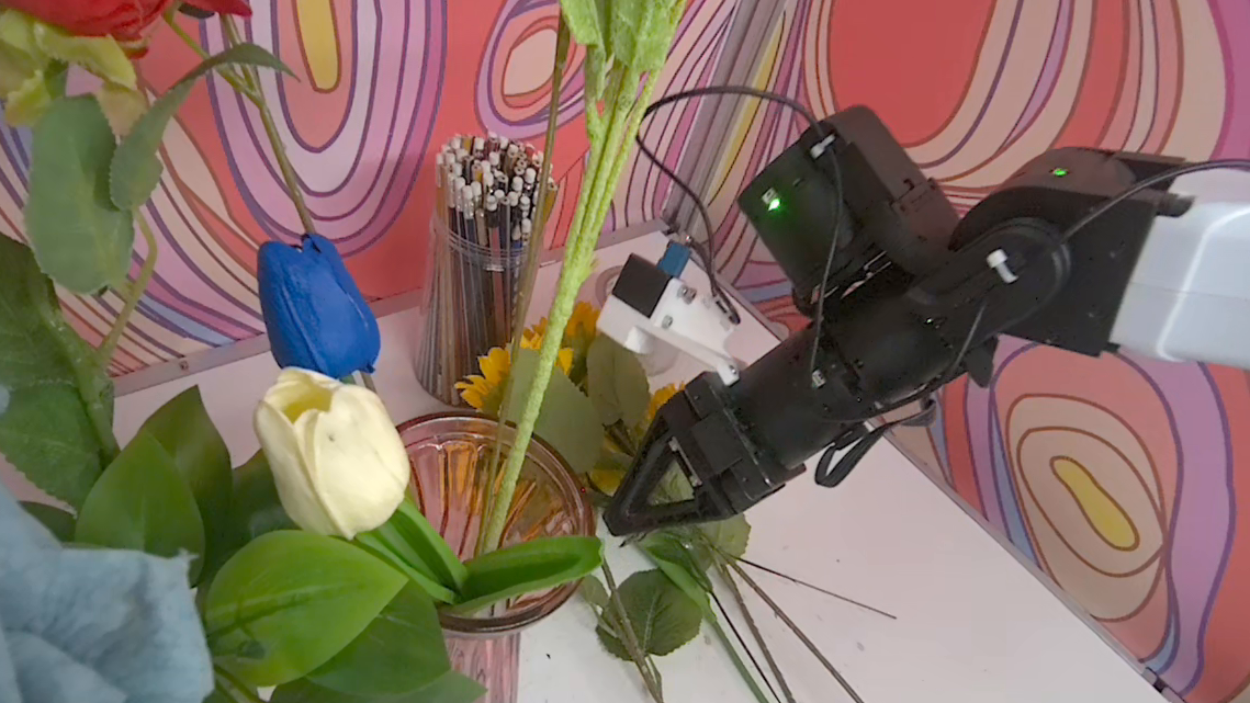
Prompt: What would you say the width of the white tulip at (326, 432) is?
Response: about 3.1 cm

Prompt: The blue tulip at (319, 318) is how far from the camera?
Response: about 21.9 cm

